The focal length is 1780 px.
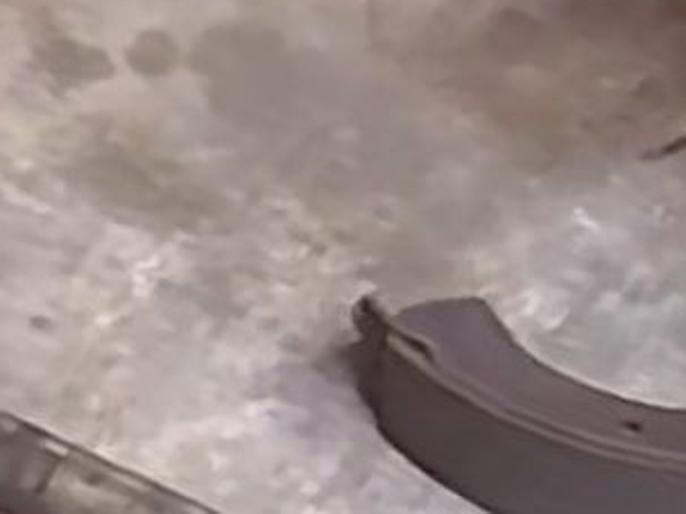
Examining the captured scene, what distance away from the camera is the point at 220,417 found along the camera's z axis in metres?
0.521

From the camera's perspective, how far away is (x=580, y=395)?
49.1cm

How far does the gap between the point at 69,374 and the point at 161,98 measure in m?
0.139

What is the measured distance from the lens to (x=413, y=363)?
0.486 metres

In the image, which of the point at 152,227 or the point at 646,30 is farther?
the point at 646,30

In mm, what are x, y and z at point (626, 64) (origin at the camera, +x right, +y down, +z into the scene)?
(104, -70, 651)

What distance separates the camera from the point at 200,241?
1.908 feet

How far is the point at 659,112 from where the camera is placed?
2.069 feet

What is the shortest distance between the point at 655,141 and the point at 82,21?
0.220 m

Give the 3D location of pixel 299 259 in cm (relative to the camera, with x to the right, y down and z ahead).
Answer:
(-1.4, 0.1, 57.4)

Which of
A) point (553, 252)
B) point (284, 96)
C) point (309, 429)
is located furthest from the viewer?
point (284, 96)

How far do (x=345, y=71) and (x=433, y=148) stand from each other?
2.08 inches

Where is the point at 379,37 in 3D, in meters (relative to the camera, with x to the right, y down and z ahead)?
(0.014, -0.082, 0.666)

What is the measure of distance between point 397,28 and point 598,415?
0.768 ft

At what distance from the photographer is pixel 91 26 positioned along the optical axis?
67.1 cm

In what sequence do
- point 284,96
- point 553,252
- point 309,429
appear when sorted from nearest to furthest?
1. point 309,429
2. point 553,252
3. point 284,96

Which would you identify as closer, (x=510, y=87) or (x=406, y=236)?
(x=406, y=236)

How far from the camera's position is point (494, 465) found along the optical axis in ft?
1.593

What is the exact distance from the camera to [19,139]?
2.039 feet

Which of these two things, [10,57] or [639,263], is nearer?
[639,263]

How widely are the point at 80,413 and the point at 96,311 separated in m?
0.045

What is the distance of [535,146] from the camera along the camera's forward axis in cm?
61.6

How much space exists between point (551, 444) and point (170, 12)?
0.279m
